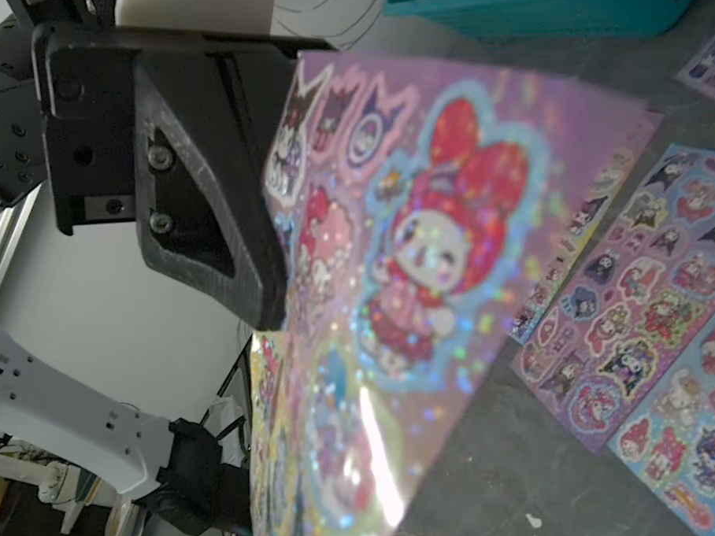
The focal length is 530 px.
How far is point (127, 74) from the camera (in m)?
0.15
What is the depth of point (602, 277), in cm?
33.9
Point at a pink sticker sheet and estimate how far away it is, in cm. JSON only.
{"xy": [713, 205], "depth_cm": 29.5}
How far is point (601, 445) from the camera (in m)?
0.30
